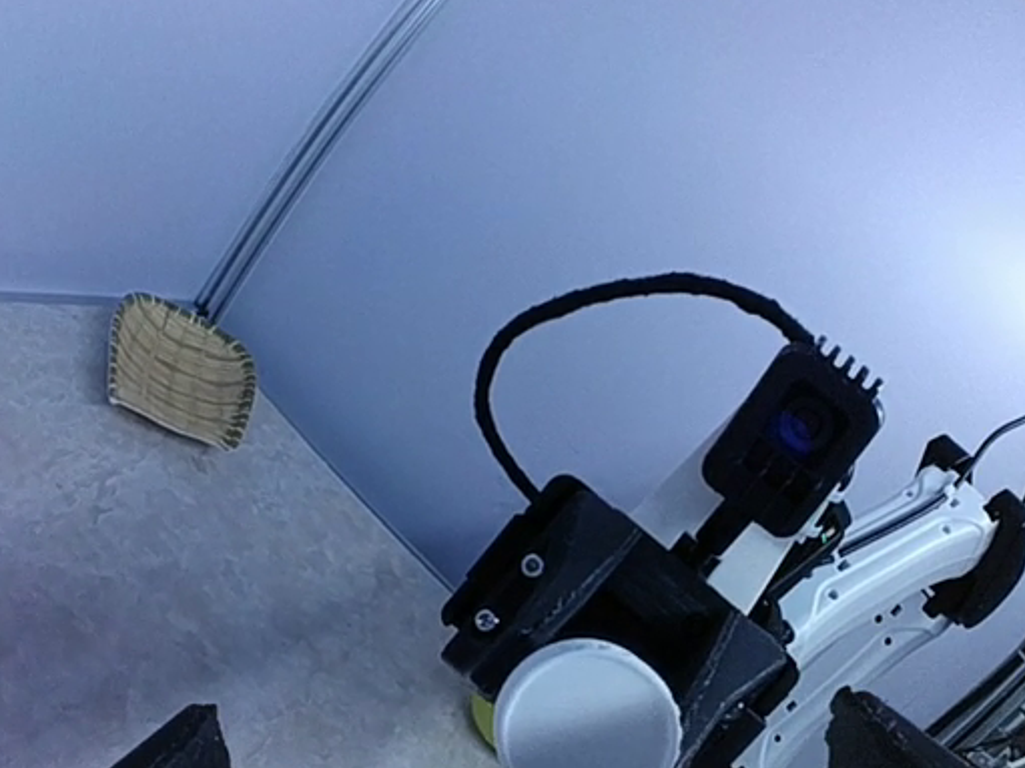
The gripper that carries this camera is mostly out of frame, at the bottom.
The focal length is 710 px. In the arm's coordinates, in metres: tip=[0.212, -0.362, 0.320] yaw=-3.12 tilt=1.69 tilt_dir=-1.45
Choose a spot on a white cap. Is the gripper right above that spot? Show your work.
White cap: pixel (586, 714)
Going straight down, the gripper lands: below the picture
Gap right in the picture ≈ 0.008 m
Gap up in the picture ≈ 0.009 m
Picture right, in the arm's axes = (cos(yaw), sin(yaw)) = (cos(-3.12), sin(-3.12)) = (-1.000, -0.022)
Picture up, in the arm's axes = (-sin(yaw), cos(yaw)) = (0.022, -1.000)
Move = gap right × picture right + gap up × picture up = 0.008 × (-1.000, -0.022) + 0.009 × (0.022, -1.000) = (-0.008, -0.009) m
Goal = tip + move = (0.212, -0.362) + (-0.008, -0.009) = (0.204, -0.371) m
Distance to move = √((-0.008)² + (-0.009)²) = 0.012 m
Lined up (within 0.02 m)? 0.012 < 0.02, so yes
